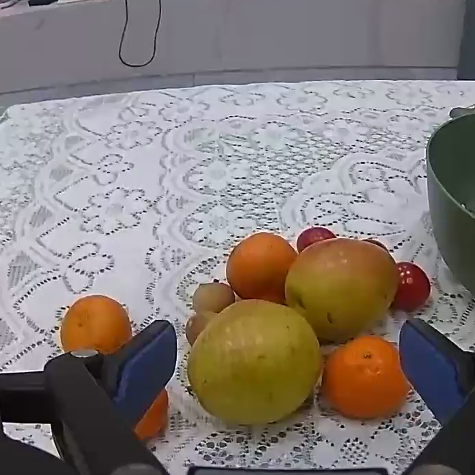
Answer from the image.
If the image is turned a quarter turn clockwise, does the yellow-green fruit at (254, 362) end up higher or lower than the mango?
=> higher
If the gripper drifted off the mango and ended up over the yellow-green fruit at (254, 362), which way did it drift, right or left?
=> left
